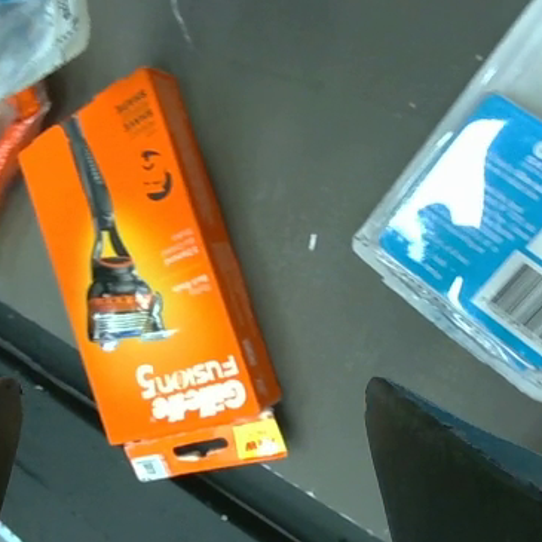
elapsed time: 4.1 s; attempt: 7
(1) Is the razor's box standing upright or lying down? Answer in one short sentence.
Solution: The box is lying down.
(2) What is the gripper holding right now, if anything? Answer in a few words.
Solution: Nothing
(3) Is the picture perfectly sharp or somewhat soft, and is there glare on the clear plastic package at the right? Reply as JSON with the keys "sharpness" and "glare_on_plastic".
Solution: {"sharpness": "somewhat soft", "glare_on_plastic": true}
(4) How far does the long box near [149, 278] lie from the point of view of this shot? Answer in meters. Tell me briefly.
Solution: 0.30 metres or so.
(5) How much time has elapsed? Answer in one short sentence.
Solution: The elapsed time is 4.1 s.
